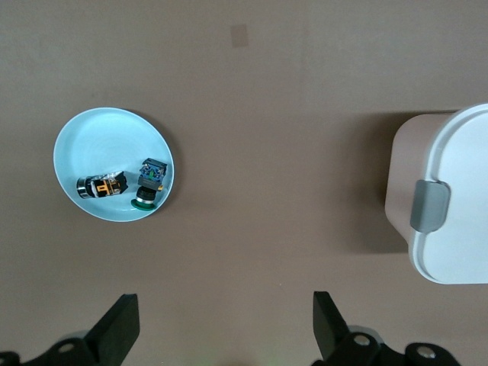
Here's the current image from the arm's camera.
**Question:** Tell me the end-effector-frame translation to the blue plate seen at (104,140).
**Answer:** 21.5 centimeters to the left, 10.8 centimeters up, 30.9 centimeters forward

